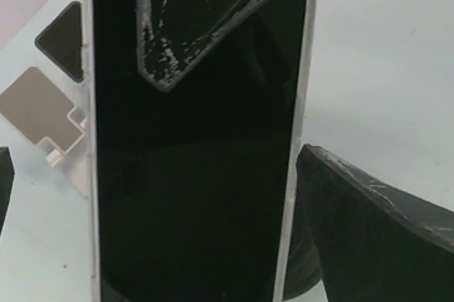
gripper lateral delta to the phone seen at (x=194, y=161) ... right 1.4 centimeters
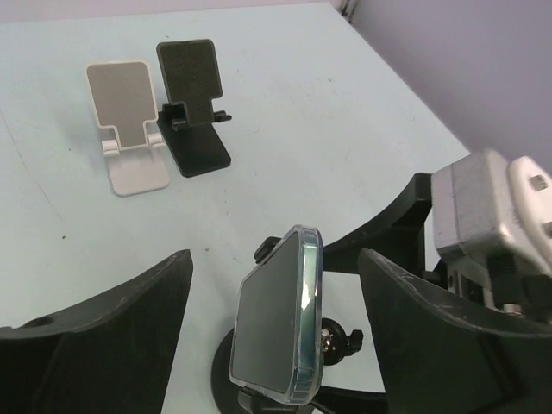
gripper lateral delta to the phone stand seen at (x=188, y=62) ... left 10.1 centimeters
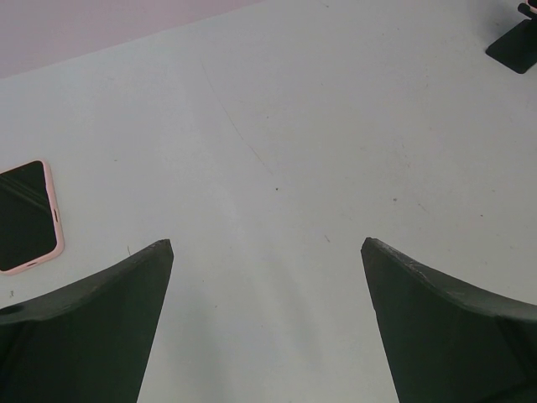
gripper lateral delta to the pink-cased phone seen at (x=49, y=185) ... left 28.9 centimeters
